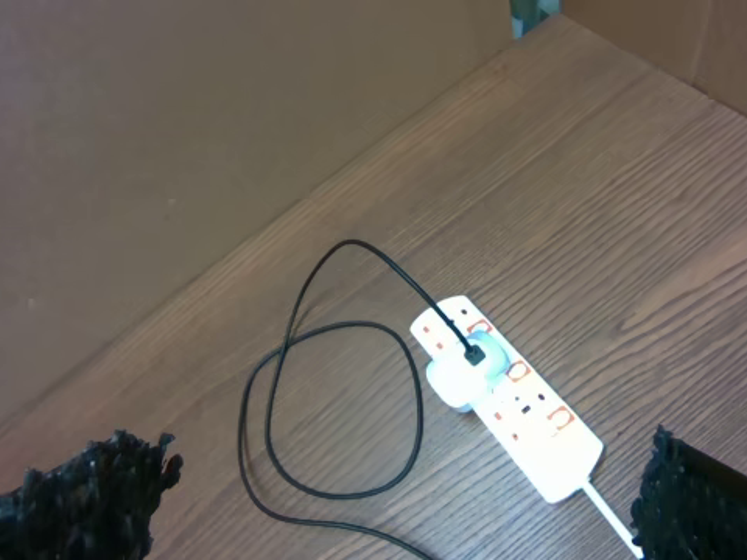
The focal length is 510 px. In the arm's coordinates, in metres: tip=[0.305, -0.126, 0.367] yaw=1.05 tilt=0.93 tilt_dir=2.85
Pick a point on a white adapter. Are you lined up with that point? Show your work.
White adapter: at (497, 388)
Spot straight below the gripper: (534, 517)
Gap right in the picture ≈ -0.021 m
Gap up in the picture ≈ 0.103 m
Picture right, in the arm's axes = (cos(yaw), sin(yaw)) = (cos(1.05), sin(1.05)) = (0.498, 0.867)
Picture up, in the arm's axes = (-sin(yaw), cos(yaw)) = (-0.867, 0.498)
Move = gap right × picture right + gap up × picture up = -0.021 × (0.498, 0.867) + 0.103 × (-0.867, 0.498) = (-0.100, 0.033) m
Goal = tip + move = (0.305, -0.126) + (-0.100, 0.033) = (0.205, -0.093) m
Distance to move = √((-0.100)² + 0.033²) = 0.105 m
Lined up (within 0.02 m)? 0.105 ≥ 0.02, so no
